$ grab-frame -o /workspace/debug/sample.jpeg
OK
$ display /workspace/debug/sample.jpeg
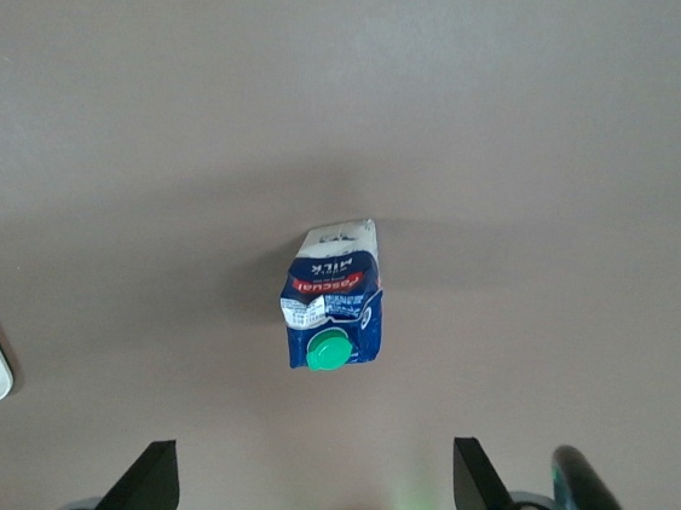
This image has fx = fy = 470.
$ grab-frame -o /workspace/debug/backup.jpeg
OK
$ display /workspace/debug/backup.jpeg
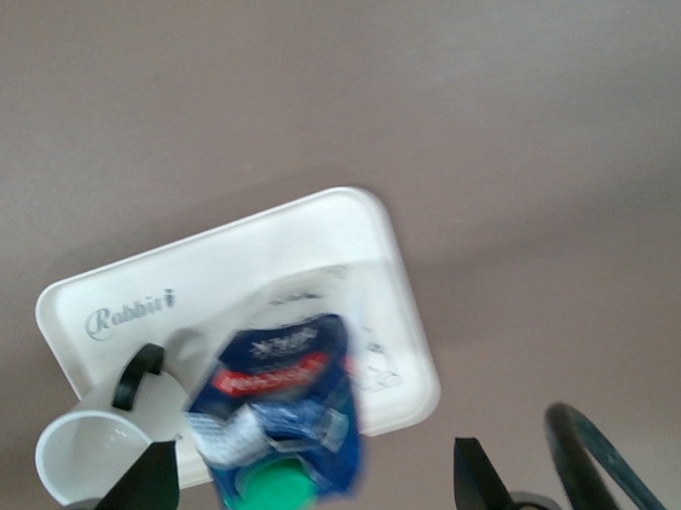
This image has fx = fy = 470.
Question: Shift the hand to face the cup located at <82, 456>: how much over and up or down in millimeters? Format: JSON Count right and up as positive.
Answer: {"right_mm": -199, "up_mm": -109}

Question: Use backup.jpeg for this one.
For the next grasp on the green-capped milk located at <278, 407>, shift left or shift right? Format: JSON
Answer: {"estimate": "left"}

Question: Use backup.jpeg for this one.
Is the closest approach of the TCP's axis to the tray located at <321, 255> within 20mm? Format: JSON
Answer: {"estimate": false}

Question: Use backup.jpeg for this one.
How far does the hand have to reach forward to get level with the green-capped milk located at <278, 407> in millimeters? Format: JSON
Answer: {"estimate_mm": 50}

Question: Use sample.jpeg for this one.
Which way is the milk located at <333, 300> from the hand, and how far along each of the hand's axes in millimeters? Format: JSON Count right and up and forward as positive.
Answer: {"right_mm": 3, "up_mm": 22, "forward_mm": 180}

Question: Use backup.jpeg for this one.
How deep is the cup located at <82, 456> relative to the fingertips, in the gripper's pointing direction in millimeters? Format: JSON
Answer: {"estimate_mm": 200}

